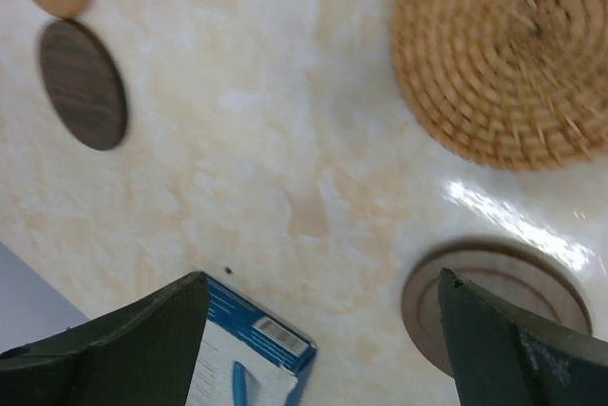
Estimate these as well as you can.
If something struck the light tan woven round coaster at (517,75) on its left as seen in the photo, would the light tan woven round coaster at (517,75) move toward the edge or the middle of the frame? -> the edge
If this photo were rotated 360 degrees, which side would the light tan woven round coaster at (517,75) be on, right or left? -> right
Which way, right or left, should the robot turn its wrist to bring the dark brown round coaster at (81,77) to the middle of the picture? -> left
